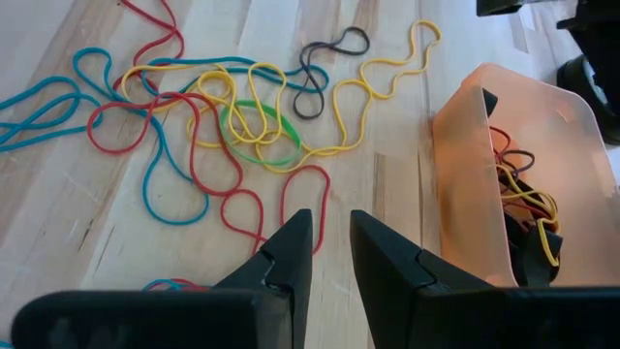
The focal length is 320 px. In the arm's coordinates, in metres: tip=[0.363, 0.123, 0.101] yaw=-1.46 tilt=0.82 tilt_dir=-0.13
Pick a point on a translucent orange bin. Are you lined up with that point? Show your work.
Translucent orange bin: at (543, 114)
Going straight down, the gripper lands at: (281, 268)
Gap right in the image: about 0.243 m
Gap up in the image: about 0.146 m
Image right, in the arm's axes = (cos(yaw), sin(yaw)) = (cos(-1.46), sin(-1.46)) = (0.111, -0.994)
Image up, in the arm's axes = (-sin(yaw), cos(yaw)) = (0.994, 0.111)
Move = gap right * image right + gap up * image up = 0.243 * (0.111, -0.994) + 0.146 * (0.994, 0.111) = (0.172, -0.225) m
Target = tip + move = (0.363, 0.123) + (0.172, -0.225) = (0.535, -0.102) m
Distance to move = sqrt(0.172^2 + (-0.225)^2) = 0.283 m
Lined up (within 0.02 m)? 0.283 >= 0.02, so no
